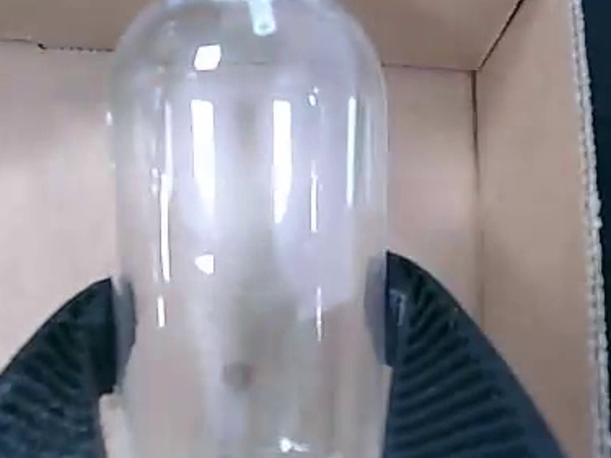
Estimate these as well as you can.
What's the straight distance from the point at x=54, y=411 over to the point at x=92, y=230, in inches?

The distance is about 2.8 in.

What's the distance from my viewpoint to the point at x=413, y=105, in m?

Close to 0.175 m.

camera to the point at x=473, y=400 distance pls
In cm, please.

That's 10.3 cm.

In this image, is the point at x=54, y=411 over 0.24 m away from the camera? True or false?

False.

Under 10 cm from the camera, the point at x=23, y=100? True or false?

False.

